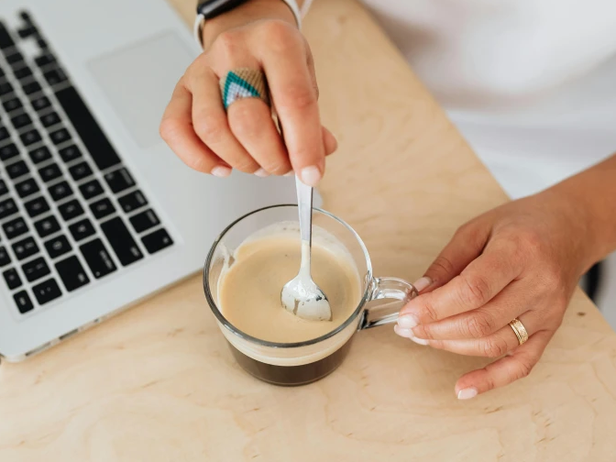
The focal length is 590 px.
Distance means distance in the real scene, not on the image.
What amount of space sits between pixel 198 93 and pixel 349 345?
25 centimetres

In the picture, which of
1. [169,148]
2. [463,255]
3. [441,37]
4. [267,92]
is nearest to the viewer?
[267,92]

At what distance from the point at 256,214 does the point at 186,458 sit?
0.21 meters

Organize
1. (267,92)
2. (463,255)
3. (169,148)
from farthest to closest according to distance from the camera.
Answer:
1. (169,148)
2. (463,255)
3. (267,92)

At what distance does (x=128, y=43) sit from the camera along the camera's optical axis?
2.37ft

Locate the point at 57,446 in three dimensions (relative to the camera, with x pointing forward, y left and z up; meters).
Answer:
(0.50, 0.21, -0.18)

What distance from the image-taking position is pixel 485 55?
782 mm

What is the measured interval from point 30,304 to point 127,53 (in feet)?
1.09

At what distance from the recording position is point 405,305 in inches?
19.3

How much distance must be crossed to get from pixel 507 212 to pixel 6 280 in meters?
0.48

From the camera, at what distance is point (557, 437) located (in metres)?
0.50

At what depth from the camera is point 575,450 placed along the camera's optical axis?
492 millimetres

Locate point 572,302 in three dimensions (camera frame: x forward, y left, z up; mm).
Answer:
(566, -249, -68)

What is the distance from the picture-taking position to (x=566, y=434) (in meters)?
0.50

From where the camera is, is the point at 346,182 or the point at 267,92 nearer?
the point at 267,92

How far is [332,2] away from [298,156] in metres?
0.42

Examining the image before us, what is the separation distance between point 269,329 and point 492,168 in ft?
1.66

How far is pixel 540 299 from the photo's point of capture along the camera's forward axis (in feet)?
1.69

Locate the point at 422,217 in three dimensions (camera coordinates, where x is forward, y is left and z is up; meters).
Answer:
(0.61, -0.12, 0.01)

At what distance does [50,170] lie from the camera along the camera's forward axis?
2.06ft

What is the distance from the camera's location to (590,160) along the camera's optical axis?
2.69 feet

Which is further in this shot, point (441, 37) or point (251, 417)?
point (441, 37)
